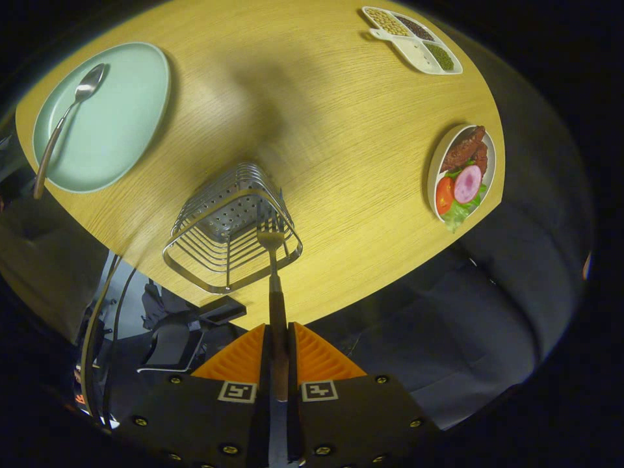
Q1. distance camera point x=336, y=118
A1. Around 19 centimetres

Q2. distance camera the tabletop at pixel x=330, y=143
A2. Around 21 centimetres

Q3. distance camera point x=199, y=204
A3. Around 17 centimetres

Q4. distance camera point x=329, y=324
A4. Around 68 centimetres

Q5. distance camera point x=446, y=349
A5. Around 43 centimetres

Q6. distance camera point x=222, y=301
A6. Around 33 centimetres

